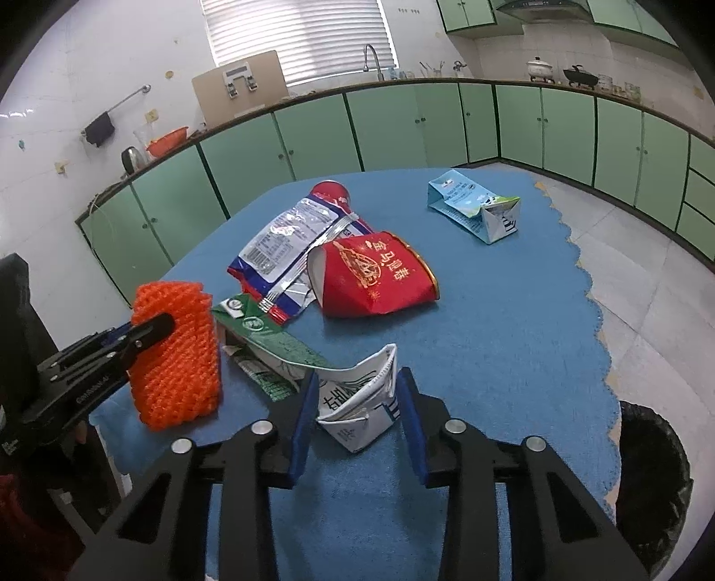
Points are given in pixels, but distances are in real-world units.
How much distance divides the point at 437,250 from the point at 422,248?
0.051 feet

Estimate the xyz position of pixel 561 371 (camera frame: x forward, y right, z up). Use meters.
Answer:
(0.127, 0.122, -0.040)

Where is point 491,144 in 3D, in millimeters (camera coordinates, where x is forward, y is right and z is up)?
(1878, 1164, 1390)

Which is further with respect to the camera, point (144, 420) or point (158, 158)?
point (158, 158)

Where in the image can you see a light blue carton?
(473, 206)

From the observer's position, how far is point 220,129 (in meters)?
1.103

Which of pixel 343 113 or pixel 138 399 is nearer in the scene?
pixel 138 399

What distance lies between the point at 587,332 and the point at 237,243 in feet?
1.402

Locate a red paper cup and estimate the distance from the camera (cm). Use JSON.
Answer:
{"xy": [376, 276], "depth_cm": 19.7}

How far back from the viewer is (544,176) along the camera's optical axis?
64.03 inches

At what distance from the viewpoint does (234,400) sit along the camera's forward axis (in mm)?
168

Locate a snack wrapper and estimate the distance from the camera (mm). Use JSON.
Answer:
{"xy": [286, 250], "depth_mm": 223}

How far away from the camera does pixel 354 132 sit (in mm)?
1426

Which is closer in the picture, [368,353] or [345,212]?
[368,353]

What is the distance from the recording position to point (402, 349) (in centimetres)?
17.2

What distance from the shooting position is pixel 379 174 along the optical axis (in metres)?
0.471

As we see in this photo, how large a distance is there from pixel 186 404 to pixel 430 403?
0.518 ft

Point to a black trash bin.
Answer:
(653, 474)

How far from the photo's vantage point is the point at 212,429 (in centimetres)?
15.3

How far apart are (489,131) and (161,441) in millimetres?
2614

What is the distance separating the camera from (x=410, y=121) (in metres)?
1.509
